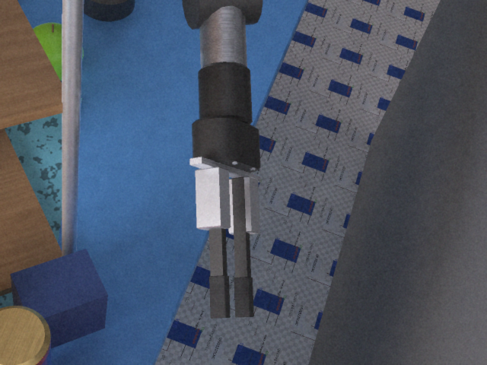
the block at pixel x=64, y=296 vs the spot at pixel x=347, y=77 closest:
the block at pixel x=64, y=296
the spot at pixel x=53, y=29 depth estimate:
0.847 metres
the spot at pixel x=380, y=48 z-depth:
2.397 metres
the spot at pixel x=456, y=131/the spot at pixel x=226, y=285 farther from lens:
the spot at pixel x=456, y=131
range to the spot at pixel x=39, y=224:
0.759 metres
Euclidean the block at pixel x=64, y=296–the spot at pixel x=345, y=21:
1.944 metres
